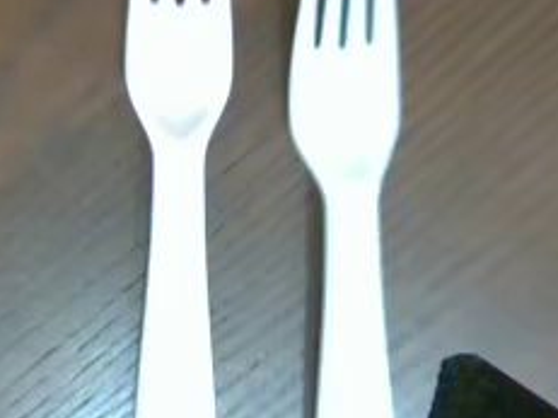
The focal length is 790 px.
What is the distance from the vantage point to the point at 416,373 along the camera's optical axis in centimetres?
21.8

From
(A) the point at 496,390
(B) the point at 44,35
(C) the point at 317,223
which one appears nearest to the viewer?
(A) the point at 496,390

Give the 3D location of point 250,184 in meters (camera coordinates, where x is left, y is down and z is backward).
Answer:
(0.008, -0.006, -0.198)

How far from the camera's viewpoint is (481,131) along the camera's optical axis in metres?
0.205

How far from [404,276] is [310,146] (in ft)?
0.145

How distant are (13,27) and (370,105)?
88 mm

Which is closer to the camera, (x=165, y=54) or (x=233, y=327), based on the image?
(x=165, y=54)

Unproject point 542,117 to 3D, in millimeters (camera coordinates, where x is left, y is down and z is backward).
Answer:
(-64, -23, -206)

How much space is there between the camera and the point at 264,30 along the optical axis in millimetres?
189

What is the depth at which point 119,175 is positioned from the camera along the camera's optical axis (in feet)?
0.631

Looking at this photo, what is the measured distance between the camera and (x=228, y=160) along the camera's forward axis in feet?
0.643

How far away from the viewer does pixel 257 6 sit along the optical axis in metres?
0.187

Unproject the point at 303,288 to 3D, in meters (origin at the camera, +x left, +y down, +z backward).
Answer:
(-0.005, 0.020, -0.208)

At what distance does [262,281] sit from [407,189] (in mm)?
43

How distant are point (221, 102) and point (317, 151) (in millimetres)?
26

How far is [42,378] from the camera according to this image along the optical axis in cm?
20.2

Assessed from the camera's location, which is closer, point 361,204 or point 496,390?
point 496,390

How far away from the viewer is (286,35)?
19.0 cm

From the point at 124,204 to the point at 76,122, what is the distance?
2.4 centimetres

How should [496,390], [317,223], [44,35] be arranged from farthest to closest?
[317,223] → [44,35] → [496,390]

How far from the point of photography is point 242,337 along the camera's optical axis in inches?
8.20

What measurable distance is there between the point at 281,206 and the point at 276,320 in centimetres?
3.0

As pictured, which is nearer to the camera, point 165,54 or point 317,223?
point 165,54
